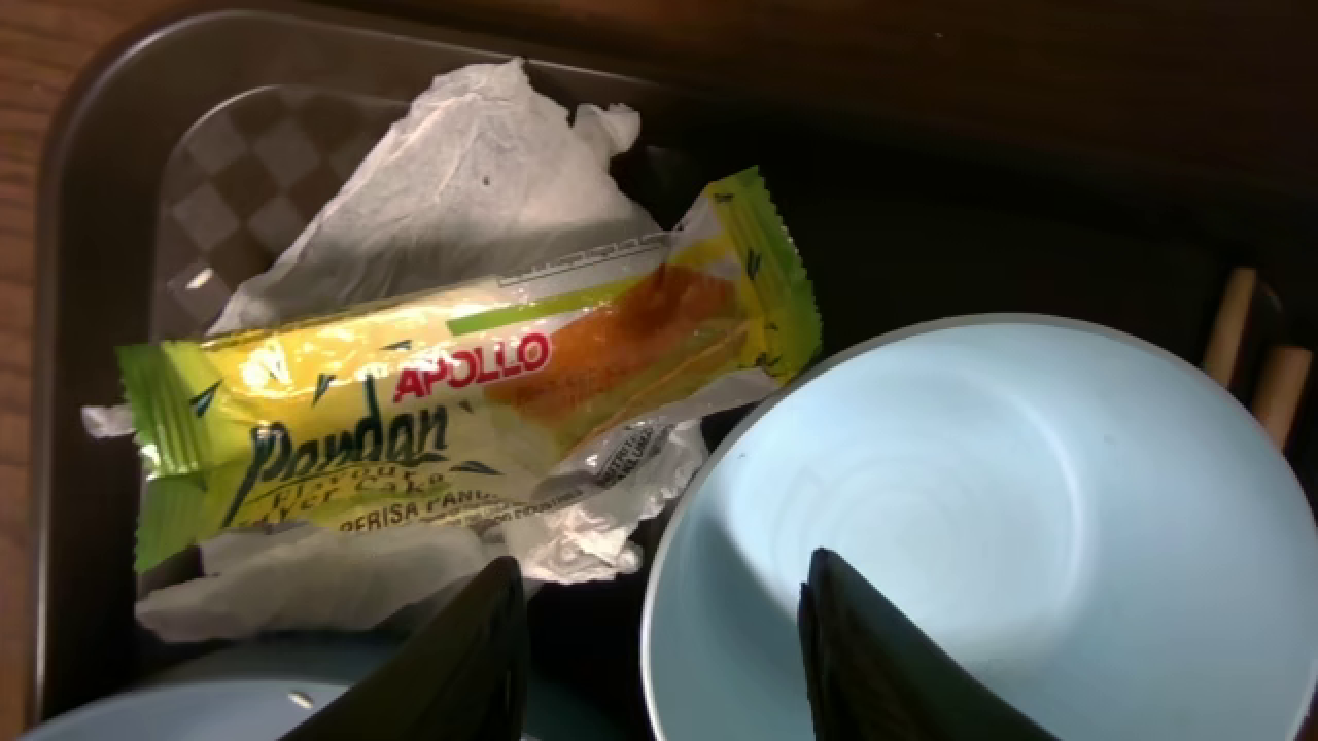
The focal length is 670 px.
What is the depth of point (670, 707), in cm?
12.2
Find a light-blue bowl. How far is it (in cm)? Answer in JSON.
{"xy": [1032, 472], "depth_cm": 16.2}
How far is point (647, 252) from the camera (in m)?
0.134
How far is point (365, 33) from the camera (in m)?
0.143
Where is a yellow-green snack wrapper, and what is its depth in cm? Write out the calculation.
Pixel: (404, 410)
Edge pixels: (149, 481), (810, 294)
Size in the image = sqrt((810 - 149)^2 + (481 - 294)^2) = 687 px
Physical size ≈ 13.6 cm
Depth = focal length * physical size / size in the image = 670 * 13.6 / 687 = 13.3 cm
